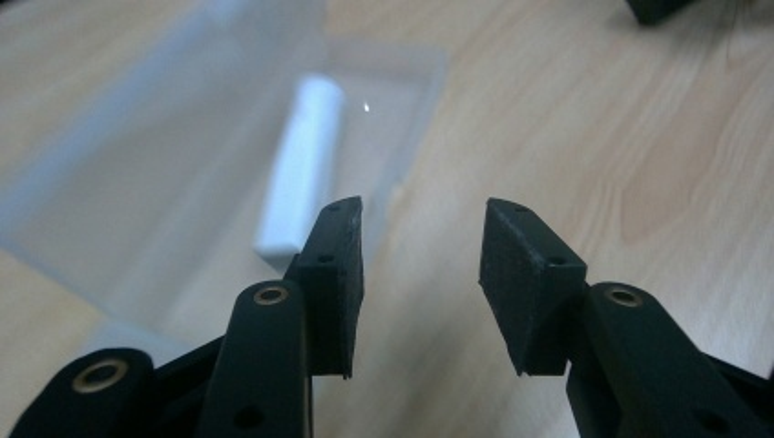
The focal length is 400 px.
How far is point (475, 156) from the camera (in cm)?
18.6
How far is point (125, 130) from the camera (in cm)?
22.3
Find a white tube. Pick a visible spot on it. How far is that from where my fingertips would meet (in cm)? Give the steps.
Where the fingertips would meet: at (420, 245), depth ≈ 11.4 cm
White tube: at (302, 165), depth ≈ 17.2 cm
Ahead = object depth - fingertip depth = 17.2 - 11.4 = 5.8 cm
Right of the fingertips ≈ -4.6 cm
Down from the fingertips ≈ -3.1 cm
Distance = √(ahead² + right² + down²) = √(5.8² + (-4.6)² + (-3.1)²) = 8.0 cm
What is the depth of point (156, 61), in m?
0.257
